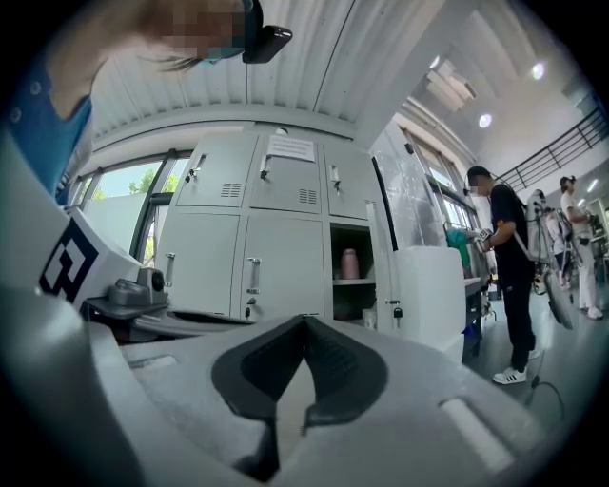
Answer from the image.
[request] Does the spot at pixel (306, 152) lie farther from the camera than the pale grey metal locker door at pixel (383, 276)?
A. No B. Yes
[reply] B
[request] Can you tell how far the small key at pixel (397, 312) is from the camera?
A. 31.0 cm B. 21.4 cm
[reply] A
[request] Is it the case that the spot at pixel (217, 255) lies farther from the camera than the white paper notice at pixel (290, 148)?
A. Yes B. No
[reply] B
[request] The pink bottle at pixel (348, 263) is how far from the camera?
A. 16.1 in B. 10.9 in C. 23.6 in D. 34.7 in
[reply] C
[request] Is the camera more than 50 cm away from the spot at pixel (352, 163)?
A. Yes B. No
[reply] A
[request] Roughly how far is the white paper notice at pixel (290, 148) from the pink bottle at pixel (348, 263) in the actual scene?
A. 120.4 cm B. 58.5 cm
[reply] B
